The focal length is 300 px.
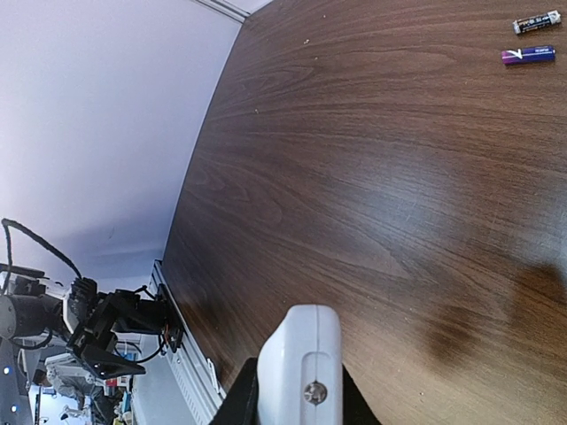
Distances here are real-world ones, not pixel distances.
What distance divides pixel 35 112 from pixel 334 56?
66.9cm

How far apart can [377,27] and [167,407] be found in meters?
0.79

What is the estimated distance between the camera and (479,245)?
0.17 meters

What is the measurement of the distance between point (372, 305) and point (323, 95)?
247mm

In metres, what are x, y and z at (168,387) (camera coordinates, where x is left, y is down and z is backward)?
(0.263, 0.391, -0.550)

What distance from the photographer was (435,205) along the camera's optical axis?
208mm

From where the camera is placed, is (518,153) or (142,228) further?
(142,228)

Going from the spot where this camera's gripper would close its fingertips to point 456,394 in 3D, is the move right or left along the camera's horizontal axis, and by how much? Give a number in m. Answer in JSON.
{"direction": "right", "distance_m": 0.114}

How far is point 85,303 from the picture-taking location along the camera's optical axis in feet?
0.90

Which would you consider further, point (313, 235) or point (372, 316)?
point (313, 235)

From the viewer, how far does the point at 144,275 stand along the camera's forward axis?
75.3 cm

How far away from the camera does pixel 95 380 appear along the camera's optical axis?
3.616ft

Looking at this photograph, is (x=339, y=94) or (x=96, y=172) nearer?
(x=339, y=94)

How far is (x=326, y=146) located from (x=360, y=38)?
5.64 inches

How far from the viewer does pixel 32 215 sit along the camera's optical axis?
552 mm

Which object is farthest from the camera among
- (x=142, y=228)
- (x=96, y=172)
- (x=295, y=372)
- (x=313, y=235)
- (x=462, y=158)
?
(x=142, y=228)

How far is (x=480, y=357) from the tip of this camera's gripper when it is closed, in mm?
145

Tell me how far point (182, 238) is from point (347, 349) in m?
0.48

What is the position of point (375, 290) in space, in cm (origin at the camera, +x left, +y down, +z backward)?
(-7.2, 6.6, -23.4)

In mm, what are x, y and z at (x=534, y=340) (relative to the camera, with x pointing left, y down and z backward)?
(-151, 79, -128)

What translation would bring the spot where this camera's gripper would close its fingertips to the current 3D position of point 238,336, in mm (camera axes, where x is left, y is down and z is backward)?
(67, 114, -285)

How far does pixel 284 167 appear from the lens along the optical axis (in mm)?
376

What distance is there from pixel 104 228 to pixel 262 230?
1.694ft

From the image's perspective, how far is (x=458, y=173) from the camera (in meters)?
0.20

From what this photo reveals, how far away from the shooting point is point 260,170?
42.2 cm

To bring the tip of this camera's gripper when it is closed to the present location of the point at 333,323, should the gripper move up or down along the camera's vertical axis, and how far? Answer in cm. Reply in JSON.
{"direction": "up", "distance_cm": 2.5}

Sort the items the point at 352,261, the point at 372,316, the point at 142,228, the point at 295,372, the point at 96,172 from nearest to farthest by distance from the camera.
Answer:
the point at 295,372, the point at 372,316, the point at 352,261, the point at 96,172, the point at 142,228
